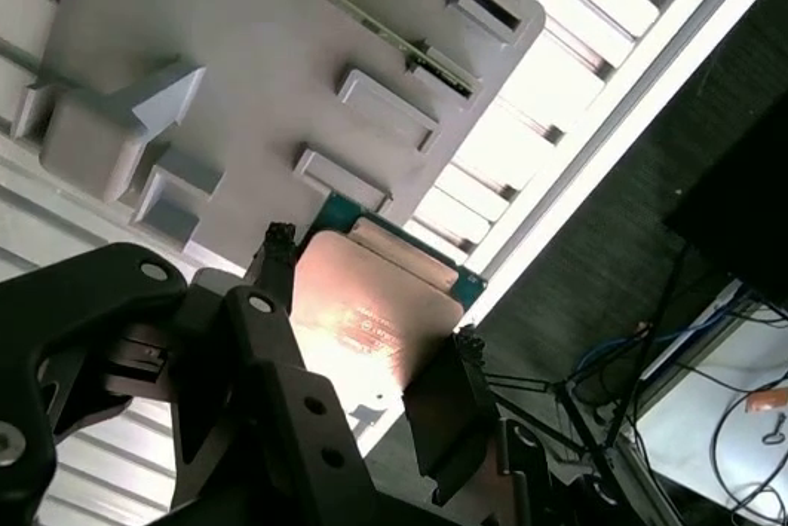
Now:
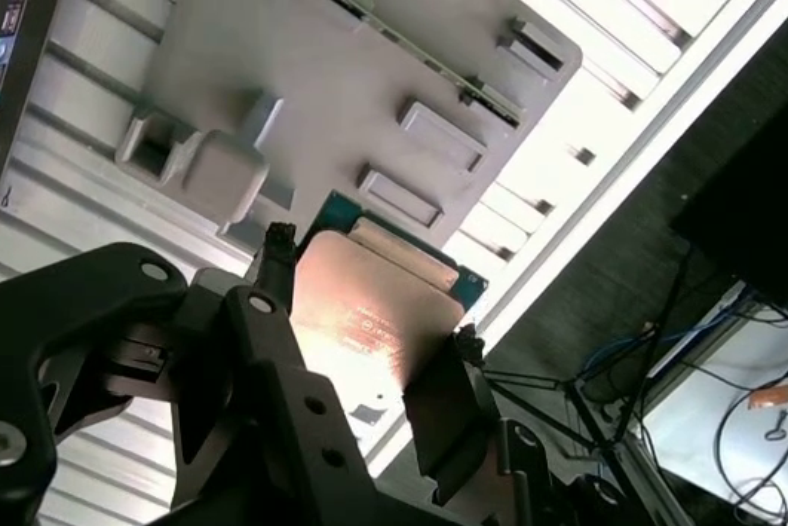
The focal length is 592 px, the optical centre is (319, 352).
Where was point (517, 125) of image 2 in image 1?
[469, 95]
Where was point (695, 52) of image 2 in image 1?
[674, 14]
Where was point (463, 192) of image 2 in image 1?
[414, 175]
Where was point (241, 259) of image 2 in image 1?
[170, 251]
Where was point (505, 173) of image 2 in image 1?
[461, 152]
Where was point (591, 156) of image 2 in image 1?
[560, 134]
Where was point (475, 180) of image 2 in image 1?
[427, 161]
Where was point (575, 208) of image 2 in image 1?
[542, 194]
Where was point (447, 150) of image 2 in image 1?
[393, 126]
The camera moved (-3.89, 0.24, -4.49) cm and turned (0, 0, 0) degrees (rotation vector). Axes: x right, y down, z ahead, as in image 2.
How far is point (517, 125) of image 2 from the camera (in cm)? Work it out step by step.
Match in image 1: (469, 95)
Lens distortion: small
Without the rotation = (469, 95) rotated by (0, 0, 0) degrees = (469, 95)
Disparity in x = 469 - 517 = -48 px
Pixels from centre = 469 - 319 = 150 px
Depth = (focal length * move right - pixels from centre * move ahead) / disparity = (592 * (-3.89) - 150 * (-4.49)) / (-48) = (-2302.88 - (-673.5)) / (-48) = -1629.38 / (-48) = 33.9 cm
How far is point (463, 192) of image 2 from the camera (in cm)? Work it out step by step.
Match in image 1: (414, 175)
Lens distortion: small
Without the rotation = (414, 175) rotated by (0, 0, 0) degrees = (414, 175)
Disparity in x = 414 - 463 = -49 px
Pixels from centre = 414 - 319 = 95 px
Depth = (focal length * move right - pixels from centre * move ahead) / disparity = (592 * (-3.89) - 95 * (-4.49)) / (-49) = (-2302.88 - (-426.55)) / (-49) = -1876.33 / (-49) = 38.3 cm
